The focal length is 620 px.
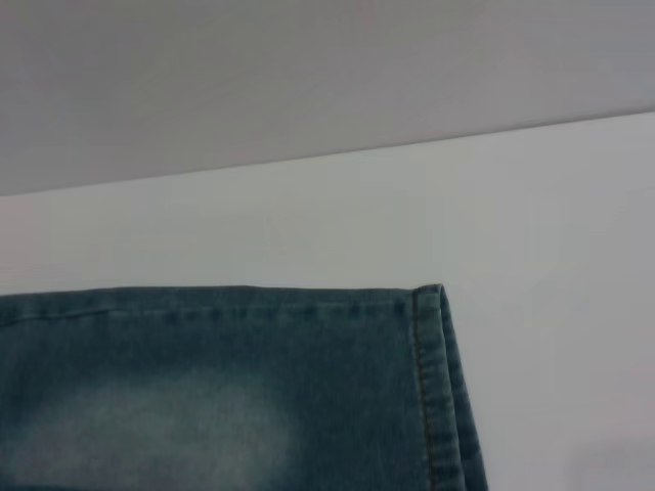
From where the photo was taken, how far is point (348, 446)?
0.311 m

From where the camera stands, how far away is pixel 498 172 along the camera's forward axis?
0.429m

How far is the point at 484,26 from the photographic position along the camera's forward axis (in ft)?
1.280

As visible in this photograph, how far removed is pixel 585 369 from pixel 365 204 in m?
0.178

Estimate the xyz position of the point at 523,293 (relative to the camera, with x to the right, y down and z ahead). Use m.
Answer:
(0.109, 0.027, 0.358)

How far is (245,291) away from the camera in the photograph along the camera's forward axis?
38.7cm

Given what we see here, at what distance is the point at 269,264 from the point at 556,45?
234 millimetres

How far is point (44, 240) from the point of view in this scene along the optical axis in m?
0.453

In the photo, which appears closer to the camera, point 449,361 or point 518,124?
point 449,361

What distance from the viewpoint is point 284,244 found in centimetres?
41.4

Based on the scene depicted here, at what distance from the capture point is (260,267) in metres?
0.403

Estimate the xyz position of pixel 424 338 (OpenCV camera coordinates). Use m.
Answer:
(0.050, 0.051, 0.344)

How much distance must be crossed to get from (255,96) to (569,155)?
220mm

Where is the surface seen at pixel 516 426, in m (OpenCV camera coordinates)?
(0.090, 0.089, 0.308)

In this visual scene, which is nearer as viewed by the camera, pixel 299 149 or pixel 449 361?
pixel 449 361

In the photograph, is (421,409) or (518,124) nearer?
(421,409)

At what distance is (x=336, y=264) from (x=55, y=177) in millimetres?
240

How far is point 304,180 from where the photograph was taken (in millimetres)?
456

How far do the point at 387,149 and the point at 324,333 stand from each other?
170 millimetres

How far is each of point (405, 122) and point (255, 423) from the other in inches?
9.54

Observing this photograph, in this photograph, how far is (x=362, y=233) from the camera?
1.345 feet
